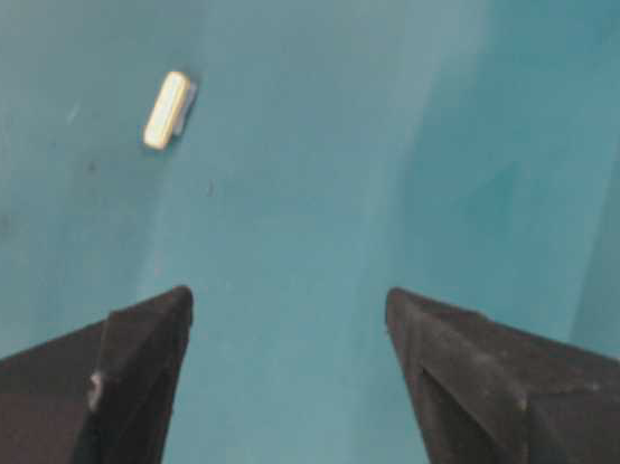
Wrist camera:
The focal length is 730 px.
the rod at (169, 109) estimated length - 1.1 inches
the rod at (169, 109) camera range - 9.5 inches
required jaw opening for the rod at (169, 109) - 0.5 inches
